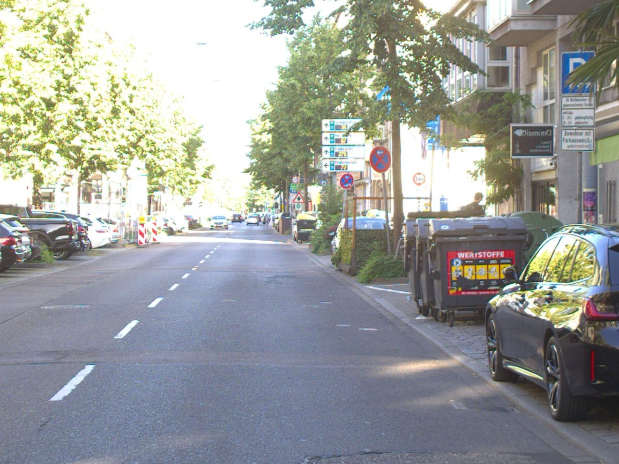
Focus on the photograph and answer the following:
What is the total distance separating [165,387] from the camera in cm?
1416

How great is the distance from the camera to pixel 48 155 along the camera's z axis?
188 feet

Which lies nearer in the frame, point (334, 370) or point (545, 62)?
point (334, 370)

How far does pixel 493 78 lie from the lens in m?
43.0

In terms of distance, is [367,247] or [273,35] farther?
[367,247]

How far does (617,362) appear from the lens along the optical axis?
1112cm

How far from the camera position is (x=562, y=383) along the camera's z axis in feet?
39.9

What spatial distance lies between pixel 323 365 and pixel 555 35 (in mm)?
24040

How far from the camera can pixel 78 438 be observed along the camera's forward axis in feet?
36.2

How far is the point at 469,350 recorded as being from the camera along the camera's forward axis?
18.5 meters

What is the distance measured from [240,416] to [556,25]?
26886 millimetres

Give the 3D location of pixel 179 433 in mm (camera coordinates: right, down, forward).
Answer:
(-929, 1432, 11436)

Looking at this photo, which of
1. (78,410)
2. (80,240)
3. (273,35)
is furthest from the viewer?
(80,240)

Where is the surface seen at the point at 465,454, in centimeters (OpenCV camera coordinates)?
(102, 145, 1057)

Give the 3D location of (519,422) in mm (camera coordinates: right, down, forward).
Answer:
(1626, 1461, 12478)

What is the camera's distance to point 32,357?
1717 cm

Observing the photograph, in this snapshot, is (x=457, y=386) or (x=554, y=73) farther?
(x=554, y=73)

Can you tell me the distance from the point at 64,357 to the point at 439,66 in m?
18.3

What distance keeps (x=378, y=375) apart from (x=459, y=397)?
5.72 ft

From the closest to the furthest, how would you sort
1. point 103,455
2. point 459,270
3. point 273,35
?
point 103,455, point 459,270, point 273,35

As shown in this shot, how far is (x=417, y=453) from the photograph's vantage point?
10.6m

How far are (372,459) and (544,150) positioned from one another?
2792 cm

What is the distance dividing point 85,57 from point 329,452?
3740cm
